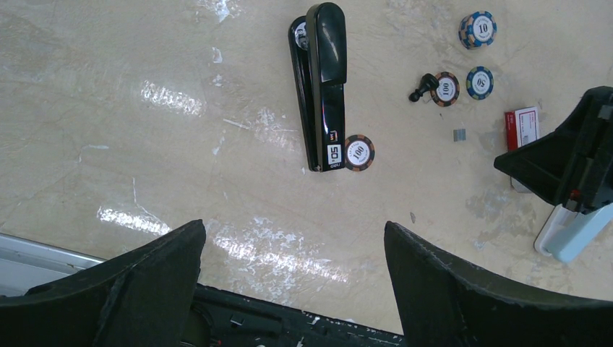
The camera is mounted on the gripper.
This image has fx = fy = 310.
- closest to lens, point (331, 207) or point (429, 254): Point (429, 254).
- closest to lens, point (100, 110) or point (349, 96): Point (100, 110).
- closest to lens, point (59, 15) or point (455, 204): Point (59, 15).
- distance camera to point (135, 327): 8.7 cm.
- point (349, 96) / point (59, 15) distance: 26.2 cm.
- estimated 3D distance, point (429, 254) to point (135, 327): 9.0 cm.
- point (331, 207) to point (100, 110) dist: 23.5 cm.
